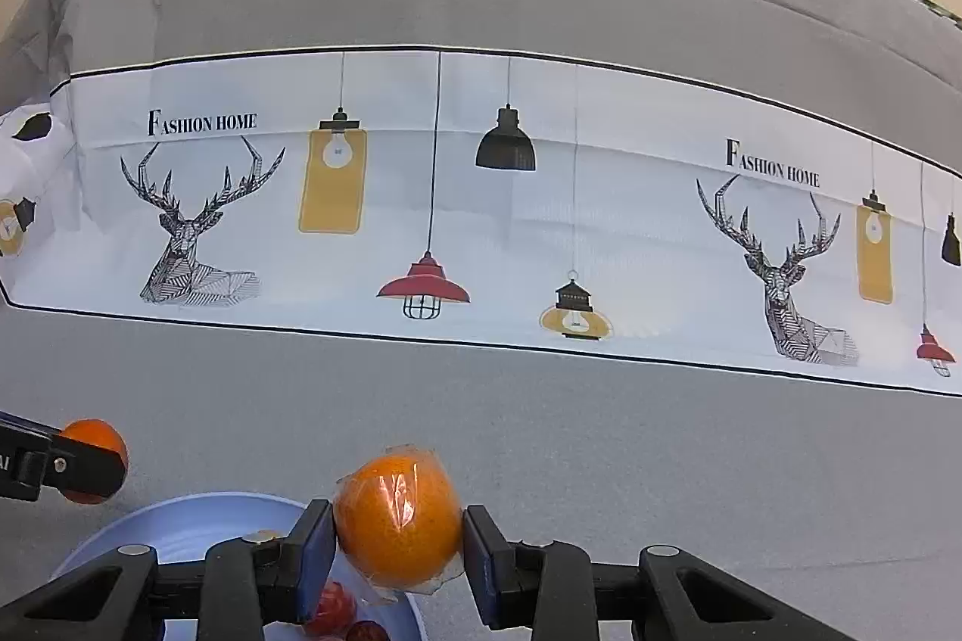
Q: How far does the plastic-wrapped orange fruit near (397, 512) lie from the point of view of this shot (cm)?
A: 13 cm.
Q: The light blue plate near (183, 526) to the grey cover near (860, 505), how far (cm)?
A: 47 cm.
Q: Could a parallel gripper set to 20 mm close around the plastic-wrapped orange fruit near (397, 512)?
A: No.
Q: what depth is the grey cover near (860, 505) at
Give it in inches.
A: 12 in.
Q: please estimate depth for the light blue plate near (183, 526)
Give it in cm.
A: 30 cm.
